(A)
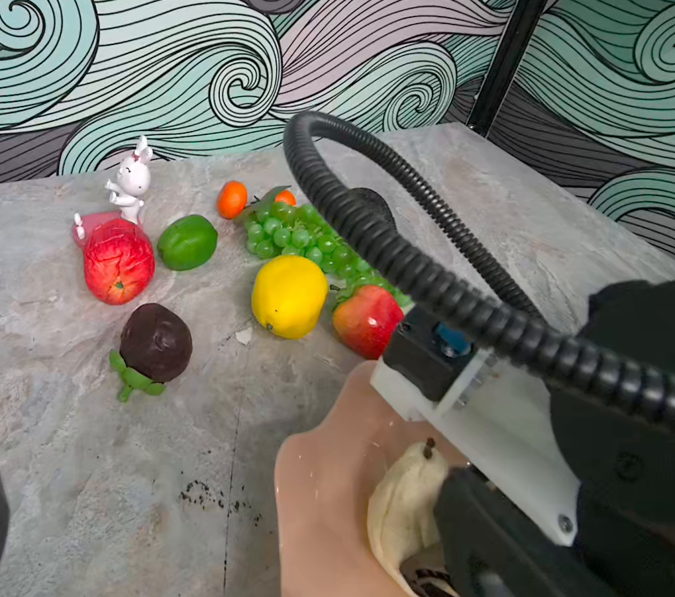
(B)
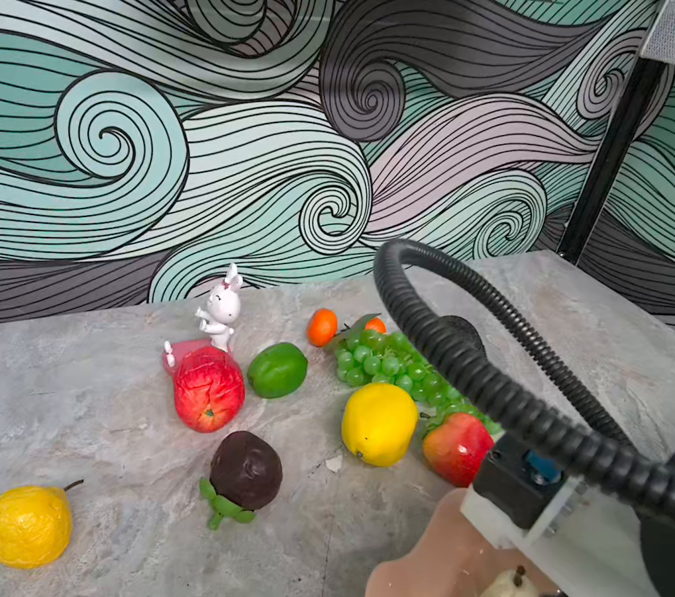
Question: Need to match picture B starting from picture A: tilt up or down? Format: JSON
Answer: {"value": "up"}

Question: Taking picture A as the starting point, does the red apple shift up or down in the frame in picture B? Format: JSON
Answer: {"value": "down"}

